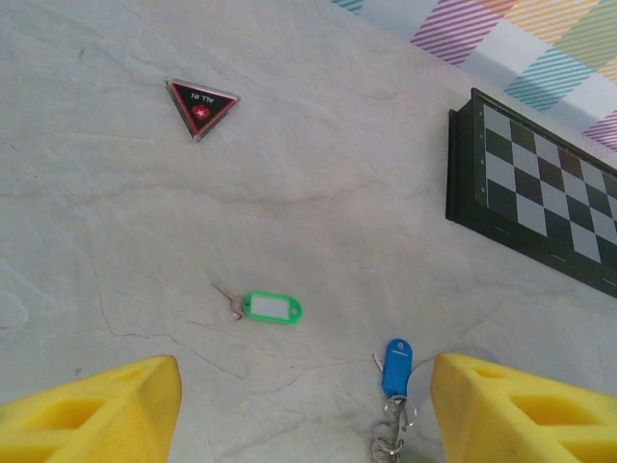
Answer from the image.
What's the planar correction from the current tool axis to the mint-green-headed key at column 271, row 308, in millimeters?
Left by 25mm, then down by 106mm
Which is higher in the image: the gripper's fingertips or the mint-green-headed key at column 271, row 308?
The mint-green-headed key at column 271, row 308
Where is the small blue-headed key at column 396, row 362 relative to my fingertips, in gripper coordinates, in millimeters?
Right by 76mm, then down by 158mm, then forward by 163mm
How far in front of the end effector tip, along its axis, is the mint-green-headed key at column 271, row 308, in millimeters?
167mm
